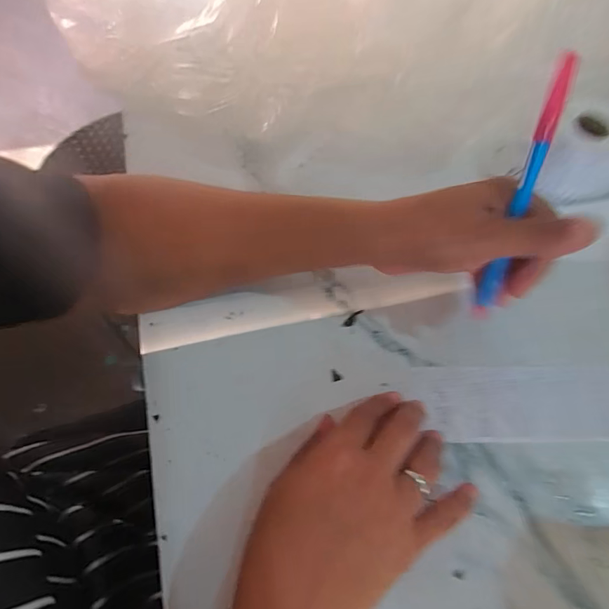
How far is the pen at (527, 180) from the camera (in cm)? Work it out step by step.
Opposite edges: (569, 52), (481, 309)
True span across the line of sight ≈ 15.1 cm
Apparent span = √((569 − 481)² + (309 − 52)²) = 272 px
Focal length ≈ 420 px
Distance from the camera = focal length × true span ÷ apparent span = 420 × 15.1 ÷ 272 = 23.3 cm
